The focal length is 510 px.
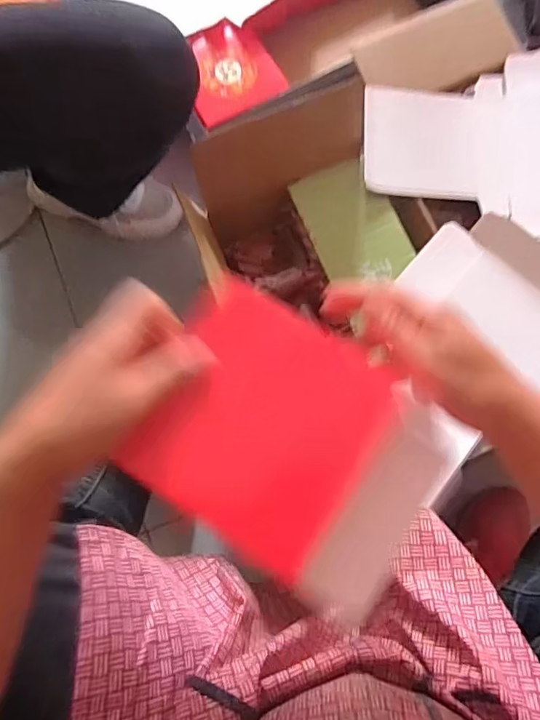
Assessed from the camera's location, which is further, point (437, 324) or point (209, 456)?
point (437, 324)

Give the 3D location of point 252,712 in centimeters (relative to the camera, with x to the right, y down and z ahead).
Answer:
(-1.3, 25.5, 37.1)

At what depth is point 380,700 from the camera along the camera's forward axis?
1.196ft

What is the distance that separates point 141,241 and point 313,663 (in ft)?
2.109

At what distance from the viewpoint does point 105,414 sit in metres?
0.265

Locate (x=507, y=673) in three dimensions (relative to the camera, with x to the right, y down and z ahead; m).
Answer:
(0.185, 0.244, 0.399)

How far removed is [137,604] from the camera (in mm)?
388

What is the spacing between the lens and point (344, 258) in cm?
61.4

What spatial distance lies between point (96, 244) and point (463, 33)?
1.956ft

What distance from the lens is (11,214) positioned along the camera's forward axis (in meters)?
0.848

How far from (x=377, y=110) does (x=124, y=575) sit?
572 mm

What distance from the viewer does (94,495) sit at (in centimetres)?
44.2

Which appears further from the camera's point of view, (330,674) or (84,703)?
(330,674)

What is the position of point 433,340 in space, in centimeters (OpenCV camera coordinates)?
(10.0, -1.2, 31.3)

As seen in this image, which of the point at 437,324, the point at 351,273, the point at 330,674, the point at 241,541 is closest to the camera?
the point at 241,541

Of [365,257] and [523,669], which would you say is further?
[365,257]

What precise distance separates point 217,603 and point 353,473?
26.7 cm

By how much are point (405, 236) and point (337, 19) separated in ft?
1.292

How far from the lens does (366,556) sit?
0.307 metres

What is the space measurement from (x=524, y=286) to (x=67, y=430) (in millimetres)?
540

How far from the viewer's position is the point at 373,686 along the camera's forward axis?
0.380m

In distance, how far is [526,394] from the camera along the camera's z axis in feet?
0.984

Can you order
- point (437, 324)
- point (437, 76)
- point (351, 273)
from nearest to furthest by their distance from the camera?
point (437, 324) < point (351, 273) < point (437, 76)
